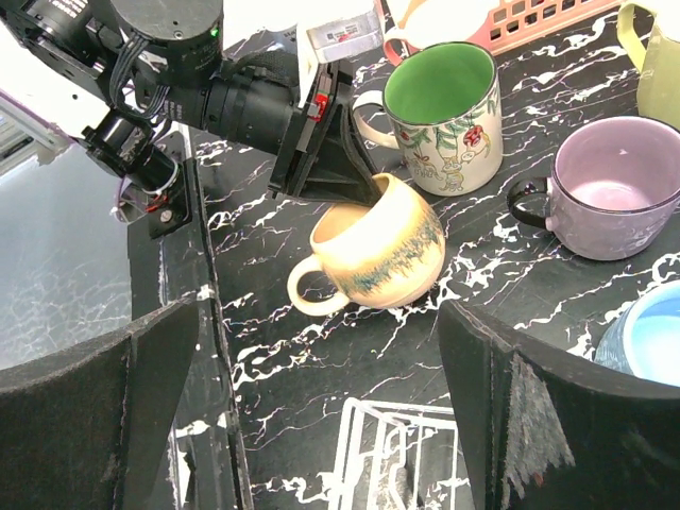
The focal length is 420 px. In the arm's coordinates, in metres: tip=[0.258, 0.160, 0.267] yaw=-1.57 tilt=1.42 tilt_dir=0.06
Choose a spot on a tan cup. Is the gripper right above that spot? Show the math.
Tan cup: at (380, 252)
Where the gripper would land: (435, 418)
Gap right in the image ≈ -0.006 m
Gap up in the image ≈ 0.094 m
Image right, in the arm's axes = (cos(yaw), sin(yaw)) = (cos(-1.57), sin(-1.57)) = (0.001, -1.000)
Image up, in the arm's axes = (-sin(yaw), cos(yaw)) = (1.000, 0.001)
Move = gap right × image right + gap up × image up = -0.006 × (0.001, -1.000) + 0.094 × (1.000, 0.001) = (0.094, 0.006) m
Target = tip + move = (0.258, 0.160) + (0.094, 0.006) = (0.352, 0.166) m
Distance to move = √(0.094² + 0.006²) = 0.094 m
Lined up (within 0.02 m)? 0.094 ≥ 0.02, so no
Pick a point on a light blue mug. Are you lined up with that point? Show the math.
Light blue mug: at (648, 344)
Where the gripper would land: (435, 418)
Gap right in the image ≈ 0.168 m
Gap up in the image ≈ 0.039 m
Image right, in the arm's axes = (cos(yaw), sin(yaw)) = (cos(-1.57), sin(-1.57)) = (0.001, -1.000)
Image up, in the arm's axes = (-sin(yaw), cos(yaw)) = (1.000, 0.001)
Move = gap right × image right + gap up × image up = 0.168 × (0.001, -1.000) + 0.039 × (1.000, 0.001) = (0.039, -0.168) m
Target = tip + move = (0.258, 0.160) + (0.039, -0.168) = (0.297, -0.008) m
Distance to move = √(0.039² + (-0.168)²) = 0.172 m
Lined up (within 0.02 m)? 0.172 ≥ 0.02, so no
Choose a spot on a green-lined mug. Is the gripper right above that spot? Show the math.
Green-lined mug: at (440, 100)
Where the gripper would land: (435, 418)
Gap right in the image ≈ 0.054 m
Gap up in the image ≈ 0.302 m
Image right, in the arm's axes = (cos(yaw), sin(yaw)) = (cos(-1.57), sin(-1.57)) = (0.001, -1.000)
Image up, in the arm's axes = (-sin(yaw), cos(yaw)) = (1.000, 0.001)
Move = gap right × image right + gap up × image up = 0.054 × (0.001, -1.000) + 0.302 × (1.000, 0.001) = (0.302, -0.054) m
Target = tip + move = (0.258, 0.160) + (0.302, -0.054) = (0.560, 0.106) m
Distance to move = √(0.302² + (-0.054)²) = 0.307 m
Lined up (within 0.02 m)? 0.307 ≥ 0.02, so no
